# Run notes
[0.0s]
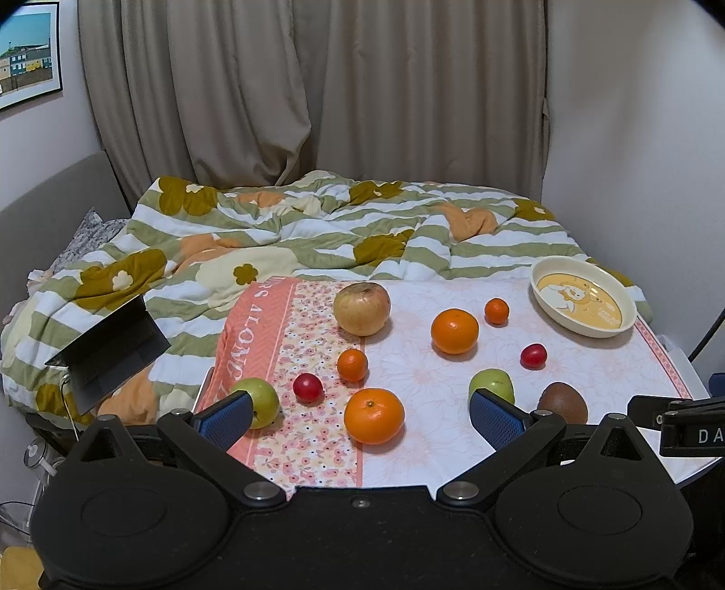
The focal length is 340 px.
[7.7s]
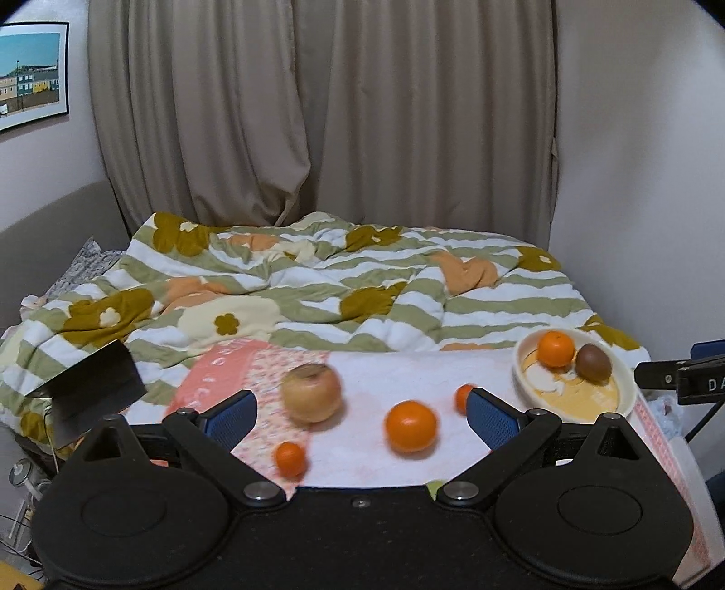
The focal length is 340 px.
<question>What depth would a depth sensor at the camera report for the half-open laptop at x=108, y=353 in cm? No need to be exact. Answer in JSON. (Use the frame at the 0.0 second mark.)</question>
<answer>{"value_cm": 68}</answer>
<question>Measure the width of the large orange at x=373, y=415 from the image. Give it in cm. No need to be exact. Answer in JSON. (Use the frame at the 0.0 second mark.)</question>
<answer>{"value_cm": 6}</answer>
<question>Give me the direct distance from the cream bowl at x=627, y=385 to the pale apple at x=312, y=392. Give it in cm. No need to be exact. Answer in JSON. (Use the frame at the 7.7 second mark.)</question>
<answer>{"value_cm": 44}</answer>
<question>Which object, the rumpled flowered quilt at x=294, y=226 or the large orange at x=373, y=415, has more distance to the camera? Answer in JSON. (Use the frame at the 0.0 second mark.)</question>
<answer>{"value": "rumpled flowered quilt"}</answer>
